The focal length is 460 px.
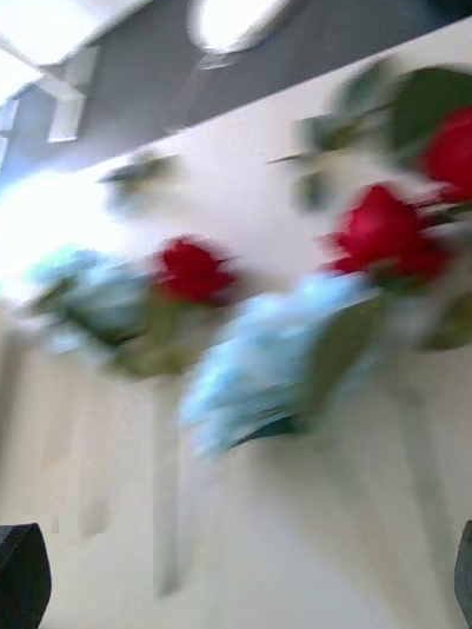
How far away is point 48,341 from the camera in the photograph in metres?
0.71

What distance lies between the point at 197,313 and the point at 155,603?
287 millimetres

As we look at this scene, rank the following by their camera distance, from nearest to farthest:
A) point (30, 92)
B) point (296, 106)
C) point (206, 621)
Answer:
point (206, 621) < point (296, 106) < point (30, 92)

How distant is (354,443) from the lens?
1.173ft

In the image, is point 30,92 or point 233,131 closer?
point 233,131

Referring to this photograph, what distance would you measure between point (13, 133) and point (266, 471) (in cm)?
355.3

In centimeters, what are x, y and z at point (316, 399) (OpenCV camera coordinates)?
(5.7, 6.1, 33.1)

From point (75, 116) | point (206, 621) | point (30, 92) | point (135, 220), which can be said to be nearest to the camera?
point (206, 621)

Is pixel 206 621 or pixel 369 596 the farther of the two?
pixel 206 621

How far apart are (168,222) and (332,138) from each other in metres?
0.23

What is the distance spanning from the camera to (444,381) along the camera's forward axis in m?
0.33

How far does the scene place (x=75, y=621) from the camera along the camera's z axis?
52.5 centimetres

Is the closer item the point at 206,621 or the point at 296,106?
the point at 206,621

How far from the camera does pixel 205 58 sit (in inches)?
74.77

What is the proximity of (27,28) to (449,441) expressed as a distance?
3.17m

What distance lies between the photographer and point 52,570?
574 mm

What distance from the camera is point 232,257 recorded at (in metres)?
0.49

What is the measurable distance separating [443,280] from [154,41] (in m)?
2.34

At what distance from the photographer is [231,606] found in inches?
15.65

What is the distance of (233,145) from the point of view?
53.1cm

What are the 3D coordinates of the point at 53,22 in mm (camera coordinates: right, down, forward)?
(-1017, -1627, 2544)

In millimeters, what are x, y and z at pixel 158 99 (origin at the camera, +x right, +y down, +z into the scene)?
(-350, -969, 2067)

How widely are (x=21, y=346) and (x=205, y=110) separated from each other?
1.38 m
